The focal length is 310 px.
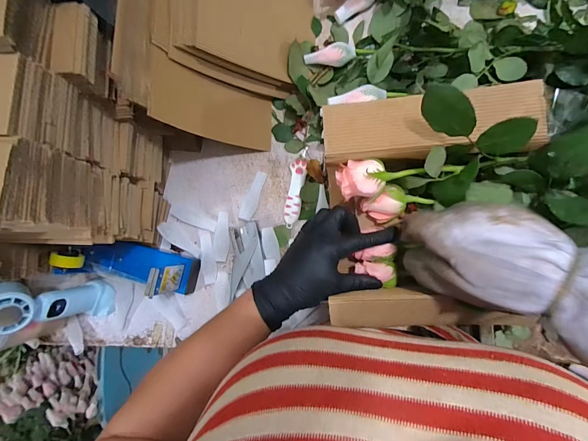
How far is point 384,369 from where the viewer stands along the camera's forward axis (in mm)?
194

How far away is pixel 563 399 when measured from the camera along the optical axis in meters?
0.169

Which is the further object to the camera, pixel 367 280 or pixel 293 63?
pixel 293 63

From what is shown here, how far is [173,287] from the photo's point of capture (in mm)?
501

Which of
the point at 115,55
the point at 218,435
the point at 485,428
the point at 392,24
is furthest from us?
the point at 392,24

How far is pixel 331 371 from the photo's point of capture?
0.193 meters

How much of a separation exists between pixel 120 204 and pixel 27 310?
194 mm

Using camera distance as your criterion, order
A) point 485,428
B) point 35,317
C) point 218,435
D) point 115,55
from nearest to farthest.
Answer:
1. point 485,428
2. point 218,435
3. point 115,55
4. point 35,317

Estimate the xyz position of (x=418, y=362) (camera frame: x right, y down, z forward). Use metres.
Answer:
(0.079, 0.090, 0.198)

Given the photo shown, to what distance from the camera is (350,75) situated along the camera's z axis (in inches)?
20.69

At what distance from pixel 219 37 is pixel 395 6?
30.4 cm

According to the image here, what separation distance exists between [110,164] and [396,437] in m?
0.470

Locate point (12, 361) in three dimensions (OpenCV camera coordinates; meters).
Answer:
(-1.561, 0.781, 1.728)

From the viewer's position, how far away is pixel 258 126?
0.641m

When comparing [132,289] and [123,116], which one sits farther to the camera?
[132,289]

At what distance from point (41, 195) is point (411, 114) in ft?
1.270

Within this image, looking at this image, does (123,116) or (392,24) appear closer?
(123,116)

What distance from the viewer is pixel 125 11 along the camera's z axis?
395mm

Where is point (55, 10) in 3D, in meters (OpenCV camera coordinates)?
(-0.269, -0.237, 0.350)

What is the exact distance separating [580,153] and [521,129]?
0.189 feet

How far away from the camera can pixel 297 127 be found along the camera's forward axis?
1.785 ft

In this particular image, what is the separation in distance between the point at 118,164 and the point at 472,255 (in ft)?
1.533

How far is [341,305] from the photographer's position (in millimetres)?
328
